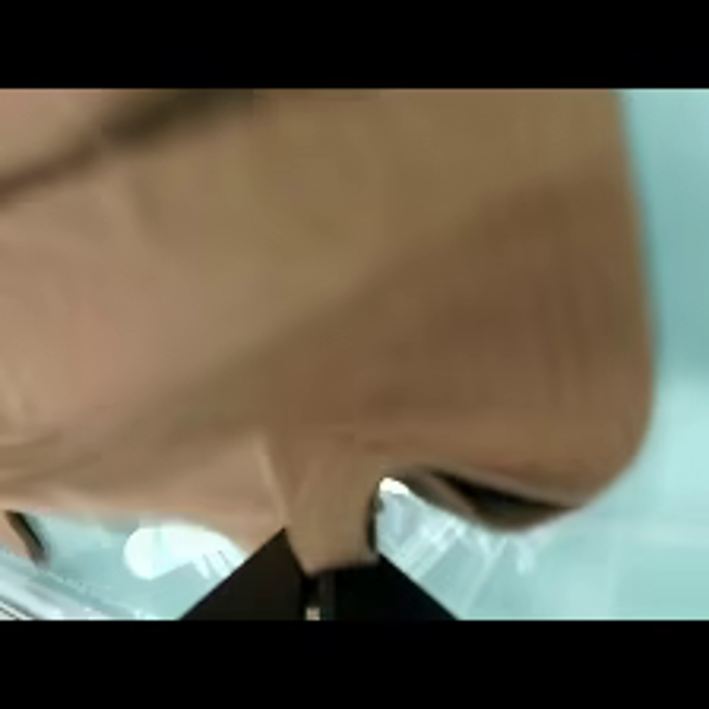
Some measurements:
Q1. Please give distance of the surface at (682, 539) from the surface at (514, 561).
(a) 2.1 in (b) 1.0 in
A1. a

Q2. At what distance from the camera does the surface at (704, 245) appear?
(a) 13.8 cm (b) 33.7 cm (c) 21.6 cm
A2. a

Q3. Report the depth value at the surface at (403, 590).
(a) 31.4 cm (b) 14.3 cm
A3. b

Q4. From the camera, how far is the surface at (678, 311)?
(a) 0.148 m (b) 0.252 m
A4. a

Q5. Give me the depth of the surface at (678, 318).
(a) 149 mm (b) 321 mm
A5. a

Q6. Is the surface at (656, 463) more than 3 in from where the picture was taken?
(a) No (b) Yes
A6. b

